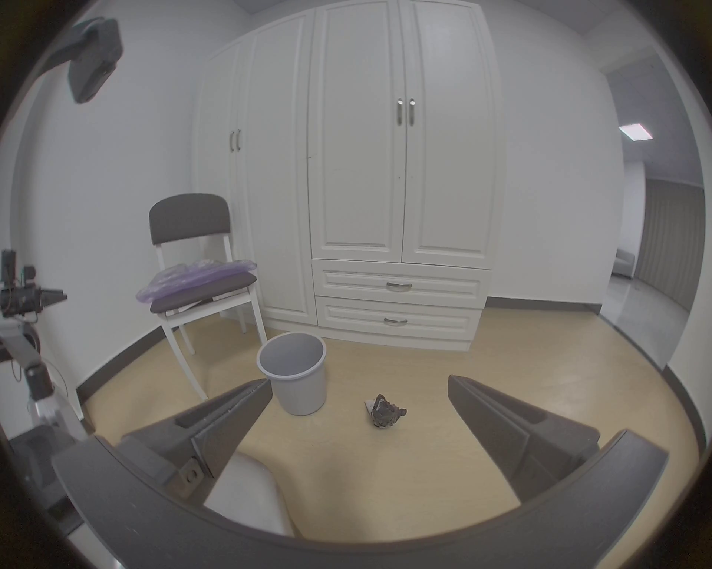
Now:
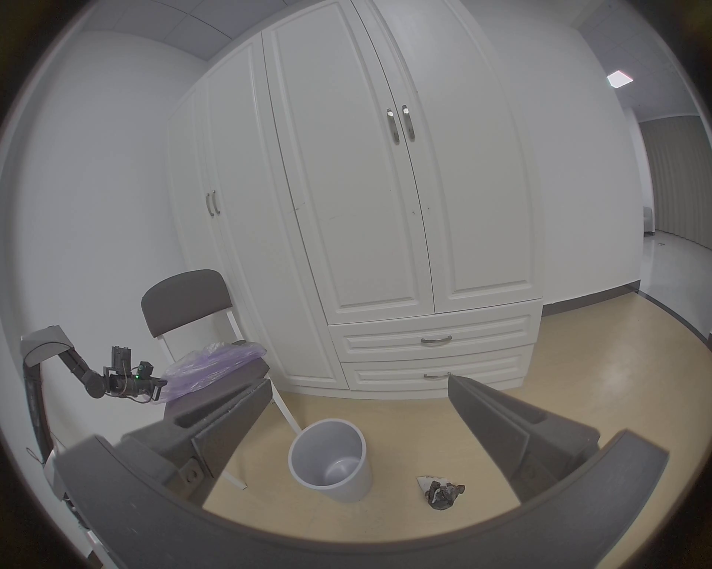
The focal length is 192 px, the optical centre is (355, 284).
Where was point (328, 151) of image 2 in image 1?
[345, 118]
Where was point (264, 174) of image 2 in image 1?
[289, 125]
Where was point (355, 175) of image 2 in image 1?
[362, 141]
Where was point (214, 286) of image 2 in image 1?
[221, 210]
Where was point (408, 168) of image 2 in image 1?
[402, 145]
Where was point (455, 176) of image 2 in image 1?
[437, 158]
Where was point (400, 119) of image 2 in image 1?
[406, 107]
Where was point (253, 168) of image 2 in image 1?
[280, 118]
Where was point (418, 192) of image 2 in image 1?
[406, 164]
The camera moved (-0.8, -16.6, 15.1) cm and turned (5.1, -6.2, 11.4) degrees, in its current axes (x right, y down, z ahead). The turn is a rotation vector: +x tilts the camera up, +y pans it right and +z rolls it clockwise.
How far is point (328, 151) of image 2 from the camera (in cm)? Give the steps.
Same point in image 1: (345, 118)
Lens distortion: too large to triangulate
Depth by eye ≈ 52.4 cm
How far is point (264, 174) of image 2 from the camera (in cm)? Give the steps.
Same point in image 1: (289, 125)
Lens distortion: too large to triangulate
Depth by eye ≈ 59.4 cm
